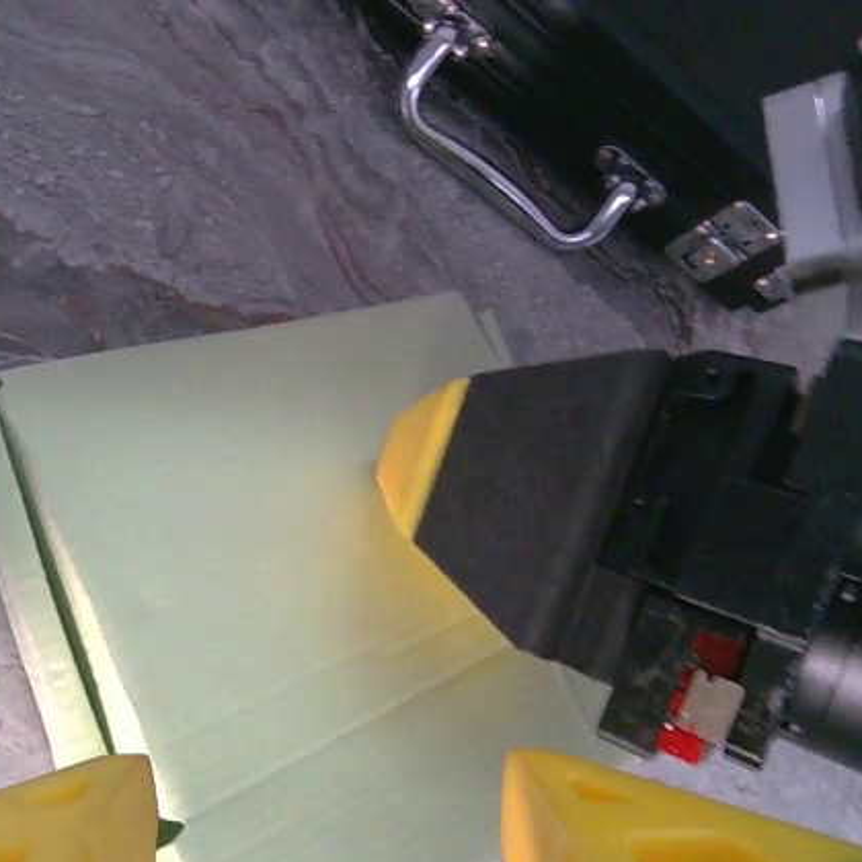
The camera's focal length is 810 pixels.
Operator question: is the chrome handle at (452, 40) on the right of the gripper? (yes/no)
yes
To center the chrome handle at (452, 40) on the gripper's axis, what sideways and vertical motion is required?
0.047 metres right, then 0.096 metres up
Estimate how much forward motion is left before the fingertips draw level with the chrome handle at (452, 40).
0.272 metres
